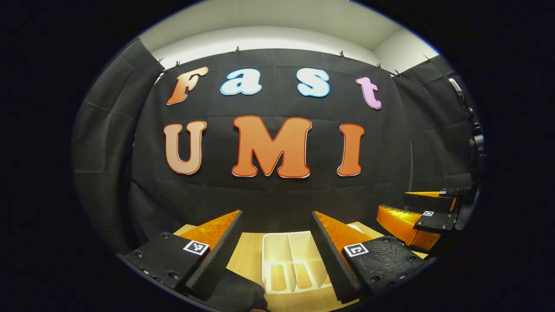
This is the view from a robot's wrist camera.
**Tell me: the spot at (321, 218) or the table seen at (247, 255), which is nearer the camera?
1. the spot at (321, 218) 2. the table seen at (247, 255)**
1

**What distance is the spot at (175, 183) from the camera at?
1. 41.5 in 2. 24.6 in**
2

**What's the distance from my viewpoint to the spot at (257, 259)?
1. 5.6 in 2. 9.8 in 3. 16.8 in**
3

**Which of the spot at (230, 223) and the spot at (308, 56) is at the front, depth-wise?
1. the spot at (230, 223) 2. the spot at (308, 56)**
1

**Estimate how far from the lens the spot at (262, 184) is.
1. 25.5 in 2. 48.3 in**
1

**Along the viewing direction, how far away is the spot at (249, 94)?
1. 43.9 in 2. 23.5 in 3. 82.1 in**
2

